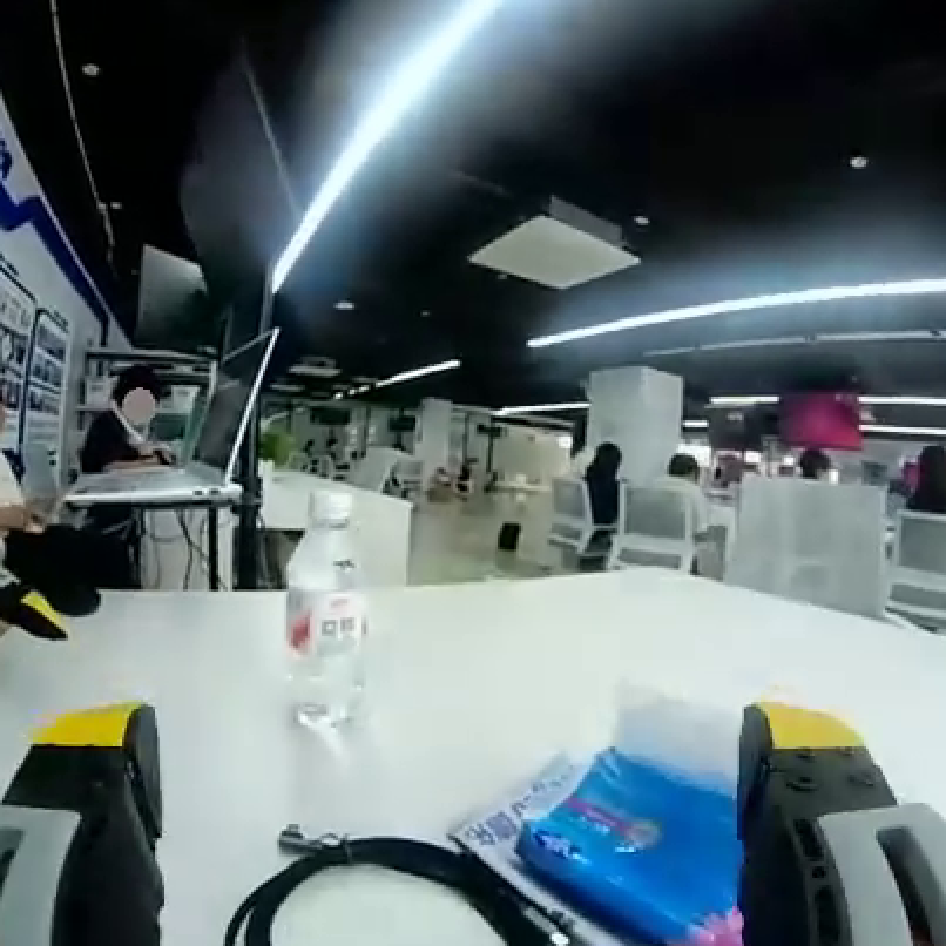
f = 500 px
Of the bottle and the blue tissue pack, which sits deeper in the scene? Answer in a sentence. Of the bottle and the blue tissue pack, the more remote from the camera is the bottle.
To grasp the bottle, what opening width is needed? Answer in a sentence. In reality, the bottle is 5.4 cm wide.
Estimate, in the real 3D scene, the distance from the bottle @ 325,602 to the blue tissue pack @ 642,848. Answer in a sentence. The actual distance between the bottle @ 325,602 and the blue tissue pack @ 642,848 is close to 24.2 cm.
